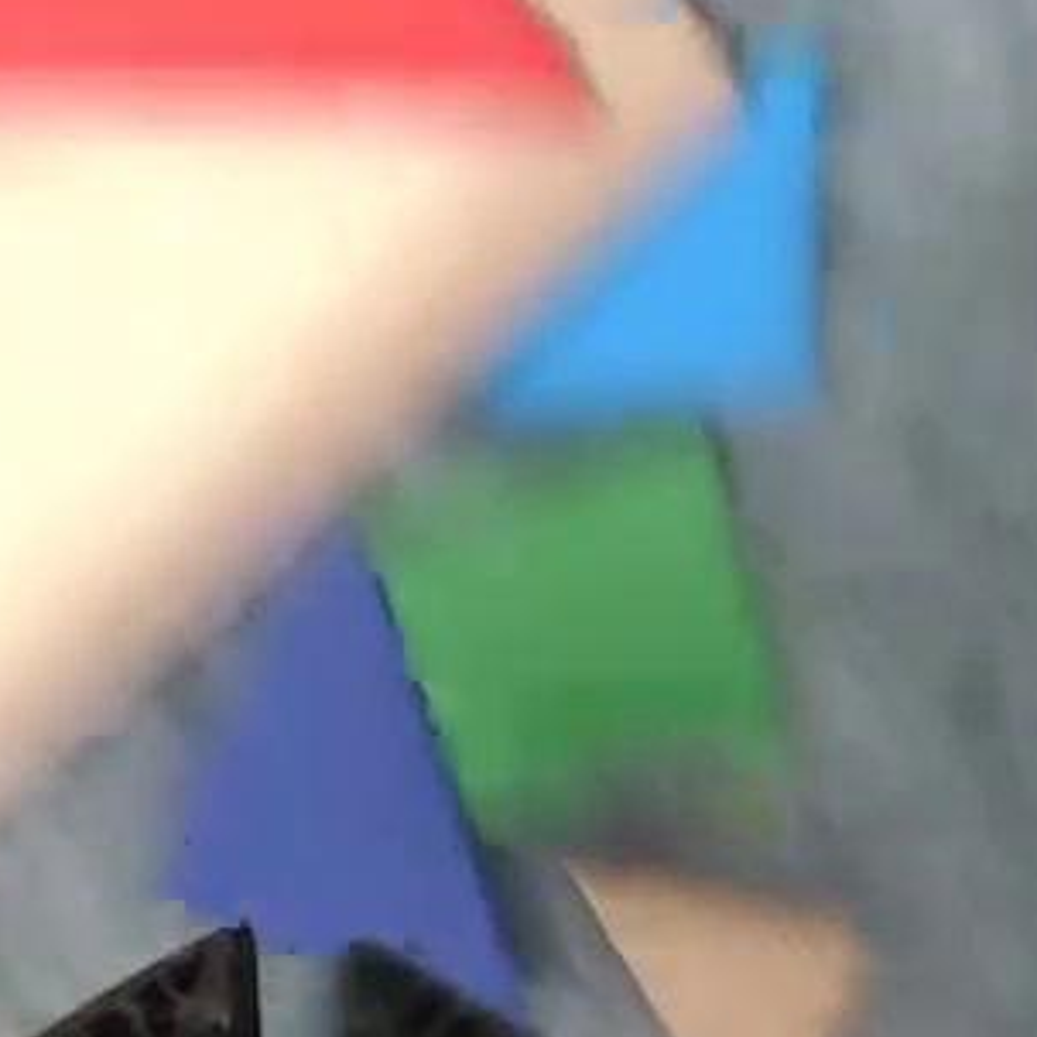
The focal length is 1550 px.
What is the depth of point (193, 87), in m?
0.145
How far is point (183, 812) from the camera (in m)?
0.163
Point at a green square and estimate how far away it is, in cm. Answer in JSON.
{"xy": [573, 617], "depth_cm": 15.8}
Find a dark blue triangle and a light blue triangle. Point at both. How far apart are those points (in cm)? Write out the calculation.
Dark blue triangle: at (333, 788), depth ≈ 16.2 cm
Light blue triangle: at (693, 275), depth ≈ 14.7 cm
Difference in the image plane ≈ 6.0 cm
Depth difference = 16.2 - 14.7 = 1.5 cm
Distance = √(difference in the image plane² + depth difference²) = √(6.0² + 1.5²) = 6.2 cm
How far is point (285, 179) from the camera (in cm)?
14.8
